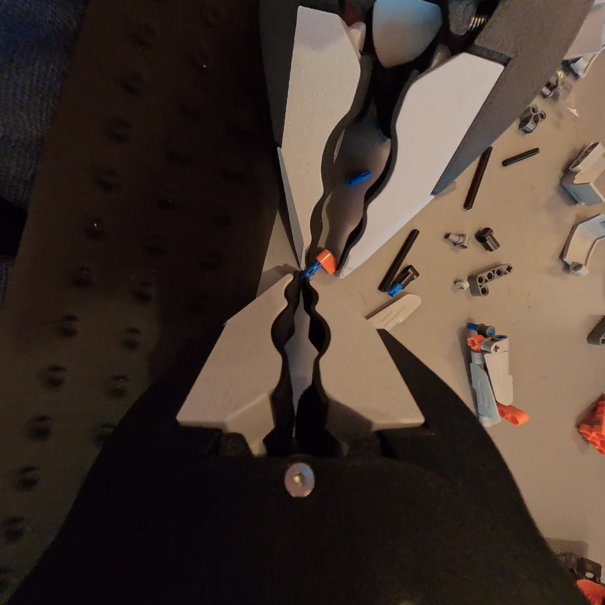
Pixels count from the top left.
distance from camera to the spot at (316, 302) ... 10.8 cm
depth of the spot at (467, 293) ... 18.3 cm
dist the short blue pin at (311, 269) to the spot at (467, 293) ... 11.9 cm
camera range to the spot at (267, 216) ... 13.7 cm
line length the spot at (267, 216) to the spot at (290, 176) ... 2.9 cm
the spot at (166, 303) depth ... 12.0 cm
